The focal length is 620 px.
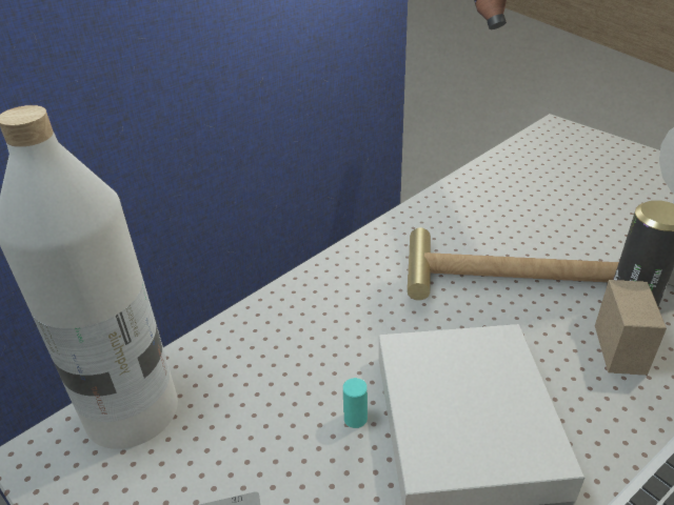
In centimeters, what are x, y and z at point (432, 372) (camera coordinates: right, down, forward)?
(9.1, 11.5, 58.7)

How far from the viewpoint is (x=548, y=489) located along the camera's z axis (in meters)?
0.501

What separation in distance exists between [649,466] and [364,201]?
3.194ft

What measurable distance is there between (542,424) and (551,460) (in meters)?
0.036

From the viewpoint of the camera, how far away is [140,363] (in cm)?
53.3

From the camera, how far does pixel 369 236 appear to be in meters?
0.826

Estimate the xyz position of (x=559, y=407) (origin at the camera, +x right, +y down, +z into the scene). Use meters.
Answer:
(0.216, 0.151, 0.593)

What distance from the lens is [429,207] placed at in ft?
2.872

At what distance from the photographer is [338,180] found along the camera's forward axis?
1.326m

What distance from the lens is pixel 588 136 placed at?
1032mm

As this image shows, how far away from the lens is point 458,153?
2.830 metres

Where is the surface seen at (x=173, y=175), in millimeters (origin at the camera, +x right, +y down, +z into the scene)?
(-267, -127, 1022)

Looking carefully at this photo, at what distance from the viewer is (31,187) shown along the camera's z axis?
0.427 metres

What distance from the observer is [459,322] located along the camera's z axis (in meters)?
0.690
